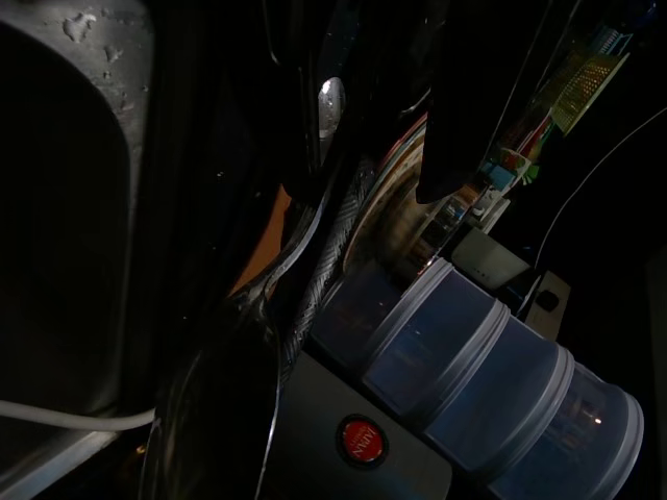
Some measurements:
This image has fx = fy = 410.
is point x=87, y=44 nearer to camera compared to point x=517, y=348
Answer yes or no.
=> yes
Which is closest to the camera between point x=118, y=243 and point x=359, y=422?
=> point x=118, y=243
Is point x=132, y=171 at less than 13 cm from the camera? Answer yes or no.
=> no
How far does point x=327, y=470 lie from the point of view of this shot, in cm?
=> 34.8 cm
